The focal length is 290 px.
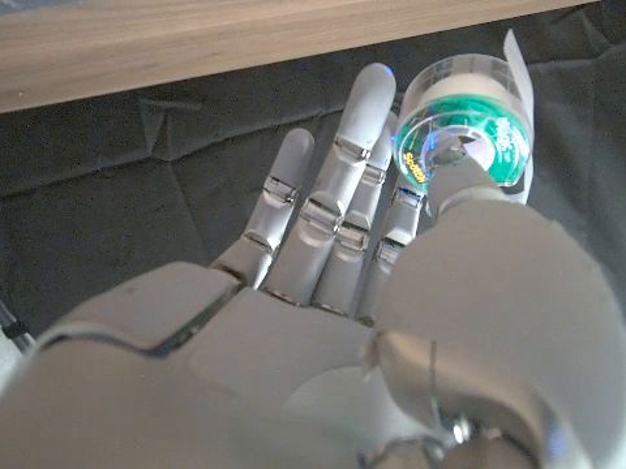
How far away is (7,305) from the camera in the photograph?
0.62 m

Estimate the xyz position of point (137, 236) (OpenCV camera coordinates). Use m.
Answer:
(-0.317, 0.005, 0.580)

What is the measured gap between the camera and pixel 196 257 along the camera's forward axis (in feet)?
1.92

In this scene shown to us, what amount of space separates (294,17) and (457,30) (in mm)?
328

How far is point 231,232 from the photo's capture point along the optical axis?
1.872 feet

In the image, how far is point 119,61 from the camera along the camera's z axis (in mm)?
368

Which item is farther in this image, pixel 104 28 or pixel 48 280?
pixel 48 280

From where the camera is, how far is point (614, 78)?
486mm

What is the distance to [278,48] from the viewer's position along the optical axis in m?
0.42

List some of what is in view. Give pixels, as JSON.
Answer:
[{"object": "clear tape roll", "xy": [496, 99]}]

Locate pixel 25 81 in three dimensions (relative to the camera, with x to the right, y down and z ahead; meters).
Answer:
(-0.322, -0.160, 0.380)

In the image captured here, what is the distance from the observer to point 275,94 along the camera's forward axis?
51.3cm

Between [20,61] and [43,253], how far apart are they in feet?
1.26

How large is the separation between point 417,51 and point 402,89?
0.06 meters

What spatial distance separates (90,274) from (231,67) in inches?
17.52

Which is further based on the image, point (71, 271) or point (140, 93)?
point (71, 271)

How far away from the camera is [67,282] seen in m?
0.61

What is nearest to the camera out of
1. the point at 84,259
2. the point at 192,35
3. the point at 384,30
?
the point at 192,35
